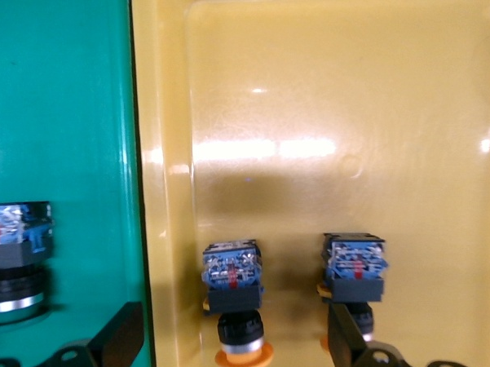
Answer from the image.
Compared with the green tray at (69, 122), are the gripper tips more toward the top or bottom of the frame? bottom
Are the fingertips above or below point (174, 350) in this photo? above
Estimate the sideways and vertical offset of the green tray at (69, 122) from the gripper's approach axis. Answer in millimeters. 116 mm left, then 104 mm up
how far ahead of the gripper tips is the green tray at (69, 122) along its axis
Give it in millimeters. 59 mm
